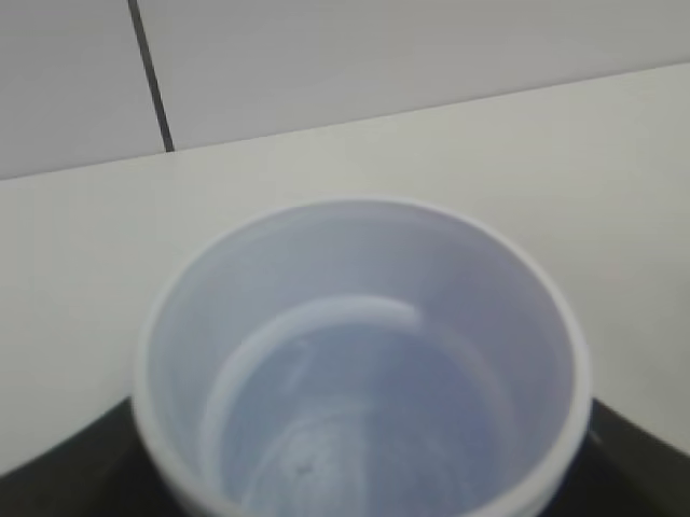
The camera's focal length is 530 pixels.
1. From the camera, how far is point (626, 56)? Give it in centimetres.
39.0 cm
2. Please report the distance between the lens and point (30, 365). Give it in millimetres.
193 mm
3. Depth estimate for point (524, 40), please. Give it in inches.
13.9 in
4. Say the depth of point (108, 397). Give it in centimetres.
18.2 cm
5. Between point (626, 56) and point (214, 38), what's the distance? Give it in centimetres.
29.5 cm
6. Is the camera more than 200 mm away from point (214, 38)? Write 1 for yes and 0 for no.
1
